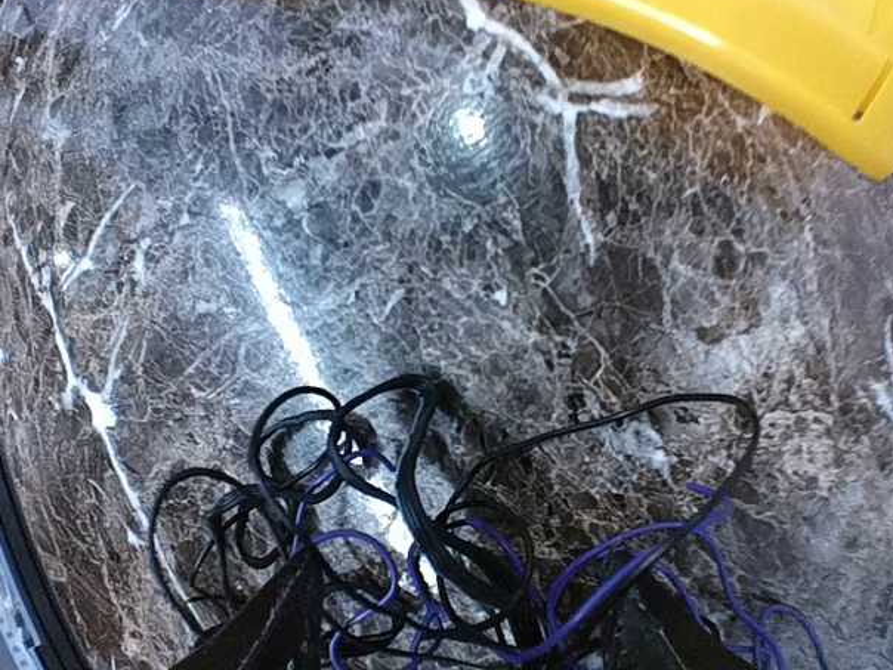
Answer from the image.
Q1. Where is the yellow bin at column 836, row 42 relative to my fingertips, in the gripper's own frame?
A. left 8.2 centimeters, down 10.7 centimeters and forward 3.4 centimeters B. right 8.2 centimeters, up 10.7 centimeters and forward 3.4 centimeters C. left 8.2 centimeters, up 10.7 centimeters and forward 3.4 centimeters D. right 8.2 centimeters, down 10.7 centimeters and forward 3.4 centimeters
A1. B

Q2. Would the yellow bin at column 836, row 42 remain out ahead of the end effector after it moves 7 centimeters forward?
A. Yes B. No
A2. B

